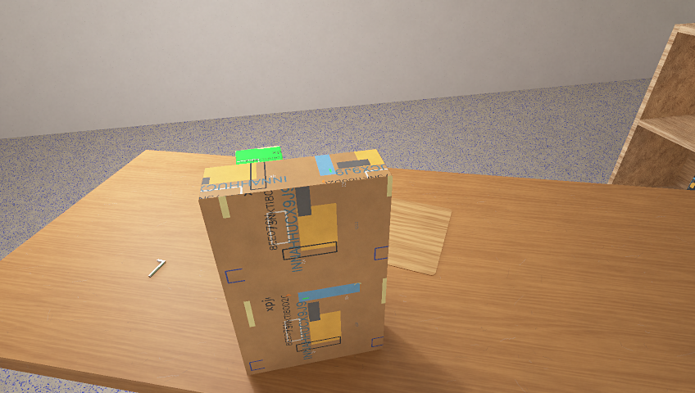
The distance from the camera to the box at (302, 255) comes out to 417 mm.
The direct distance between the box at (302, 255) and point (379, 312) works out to 148 mm.
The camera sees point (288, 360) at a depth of 513 mm.
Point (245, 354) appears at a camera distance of 488 mm.
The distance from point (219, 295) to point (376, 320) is 275 mm.
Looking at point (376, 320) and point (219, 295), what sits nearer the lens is point (376, 320).
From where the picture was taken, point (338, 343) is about 515 mm away.
